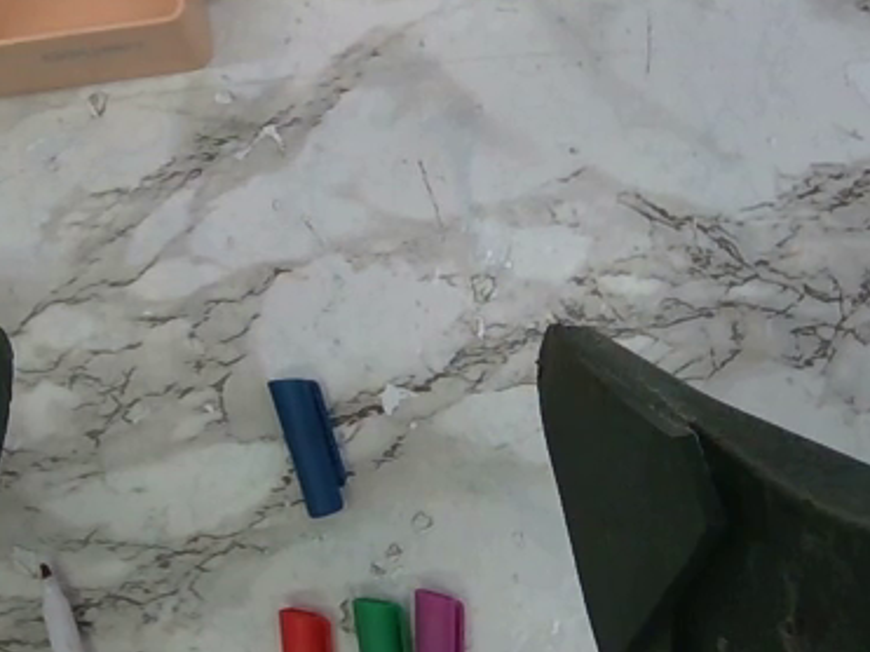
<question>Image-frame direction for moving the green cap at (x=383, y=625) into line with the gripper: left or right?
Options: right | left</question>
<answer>left</answer>
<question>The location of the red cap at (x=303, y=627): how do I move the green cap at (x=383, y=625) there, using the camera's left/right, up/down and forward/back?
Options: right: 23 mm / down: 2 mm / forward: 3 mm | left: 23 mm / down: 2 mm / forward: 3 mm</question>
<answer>left: 23 mm / down: 2 mm / forward: 3 mm</answer>
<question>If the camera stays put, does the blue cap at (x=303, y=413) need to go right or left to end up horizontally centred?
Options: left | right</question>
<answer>right</answer>
